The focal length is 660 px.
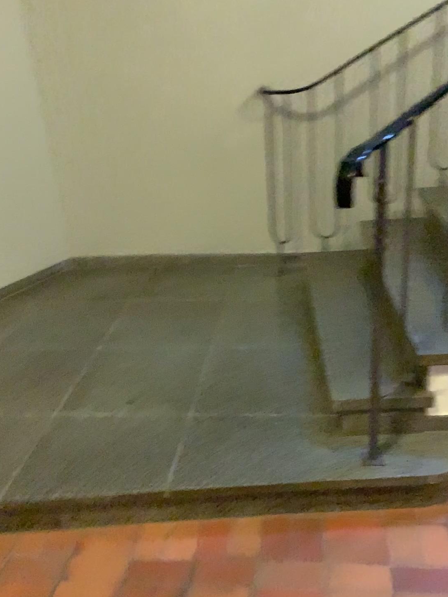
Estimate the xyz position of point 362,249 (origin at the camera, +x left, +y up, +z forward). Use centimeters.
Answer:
(-82, 29, 391)

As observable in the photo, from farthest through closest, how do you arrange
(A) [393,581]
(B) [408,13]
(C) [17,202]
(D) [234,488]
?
(C) [17,202] → (B) [408,13] → (D) [234,488] → (A) [393,581]

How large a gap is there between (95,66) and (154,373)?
193 centimetres

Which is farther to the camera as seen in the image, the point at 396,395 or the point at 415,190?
the point at 415,190

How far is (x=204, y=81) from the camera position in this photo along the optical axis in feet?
12.4

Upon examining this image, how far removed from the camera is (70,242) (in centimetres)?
425

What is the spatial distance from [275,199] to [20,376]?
6.02 ft

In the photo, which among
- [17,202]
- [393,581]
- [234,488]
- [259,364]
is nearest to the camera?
[393,581]

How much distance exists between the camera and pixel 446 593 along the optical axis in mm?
1854

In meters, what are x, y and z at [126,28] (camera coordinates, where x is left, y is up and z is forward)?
(0.53, 1.48, 3.72)

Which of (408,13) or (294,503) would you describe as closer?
(294,503)

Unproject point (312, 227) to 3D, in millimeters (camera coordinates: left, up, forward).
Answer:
(-537, 429, 4013)

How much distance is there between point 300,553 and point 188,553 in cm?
36

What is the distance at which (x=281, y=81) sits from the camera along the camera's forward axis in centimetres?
372

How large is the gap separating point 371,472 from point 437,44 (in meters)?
2.45

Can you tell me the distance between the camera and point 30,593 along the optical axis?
200cm

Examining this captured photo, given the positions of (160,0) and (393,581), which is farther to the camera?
(160,0)

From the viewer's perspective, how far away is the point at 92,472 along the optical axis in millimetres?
2298

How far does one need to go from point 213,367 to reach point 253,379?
8.6 inches

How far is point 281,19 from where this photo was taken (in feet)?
11.8

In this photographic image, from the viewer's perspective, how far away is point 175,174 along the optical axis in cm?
400

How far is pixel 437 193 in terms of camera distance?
3.61m

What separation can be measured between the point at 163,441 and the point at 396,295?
101 centimetres
